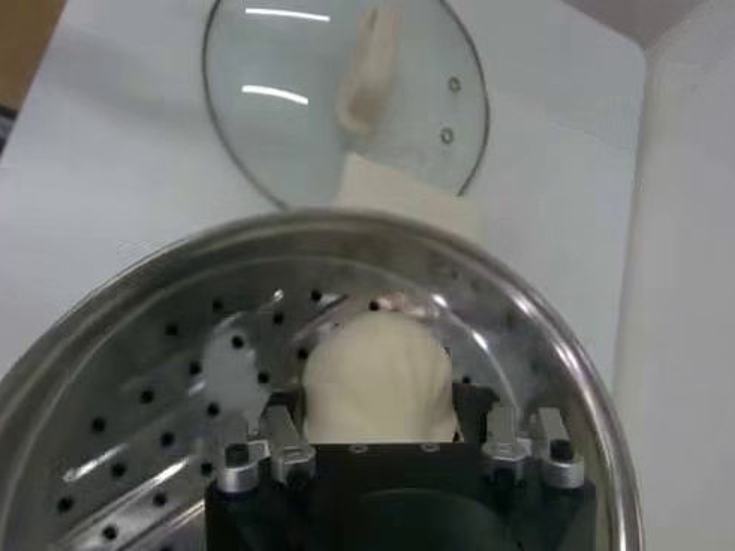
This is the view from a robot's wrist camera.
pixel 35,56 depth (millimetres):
1064
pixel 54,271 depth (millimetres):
366
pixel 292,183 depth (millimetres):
432
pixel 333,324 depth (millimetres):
280
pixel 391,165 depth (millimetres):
470
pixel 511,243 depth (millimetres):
505
